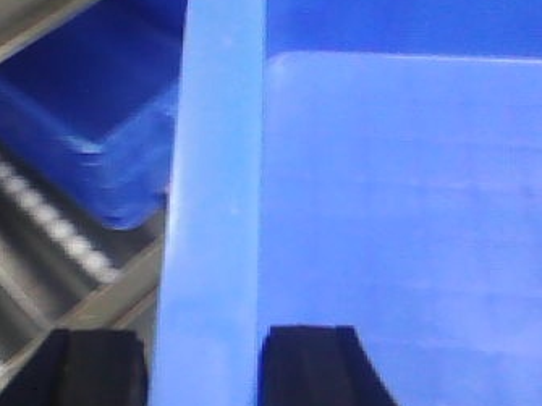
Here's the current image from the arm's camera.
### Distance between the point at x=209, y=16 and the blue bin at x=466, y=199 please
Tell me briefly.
Straight line: 20.0 centimeters.

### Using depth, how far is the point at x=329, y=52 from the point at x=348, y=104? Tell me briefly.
About 2.8 centimeters.

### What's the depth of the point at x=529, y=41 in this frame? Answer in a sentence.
The depth is 31.5 centimeters.

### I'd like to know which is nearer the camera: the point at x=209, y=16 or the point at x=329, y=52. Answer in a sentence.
The point at x=209, y=16 is nearer the lens.

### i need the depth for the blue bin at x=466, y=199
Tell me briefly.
Looks like 31.0 centimeters.

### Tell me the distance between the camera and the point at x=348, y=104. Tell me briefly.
33.5 centimeters or so.

